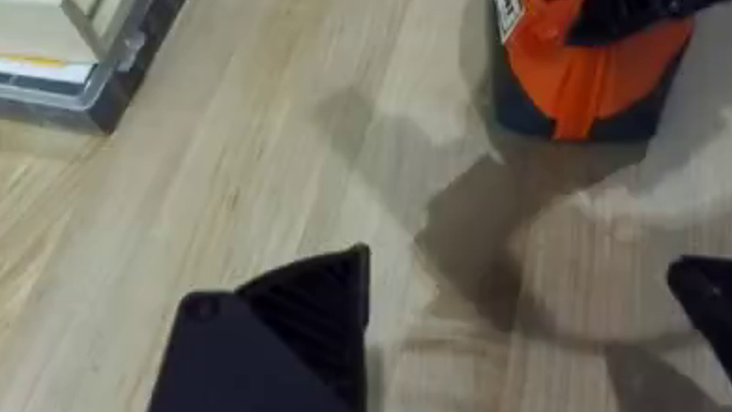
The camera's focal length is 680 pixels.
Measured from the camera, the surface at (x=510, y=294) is 30.1 cm away.
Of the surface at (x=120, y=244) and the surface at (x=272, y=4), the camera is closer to the surface at (x=120, y=244).
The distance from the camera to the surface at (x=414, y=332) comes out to 29.9 cm.
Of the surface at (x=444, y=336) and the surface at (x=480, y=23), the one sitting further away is the surface at (x=480, y=23).
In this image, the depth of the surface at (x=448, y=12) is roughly 38.8 cm.
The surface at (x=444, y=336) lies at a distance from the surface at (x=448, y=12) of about 19.1 cm.
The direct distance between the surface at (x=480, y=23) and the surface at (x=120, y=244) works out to 22.5 cm.
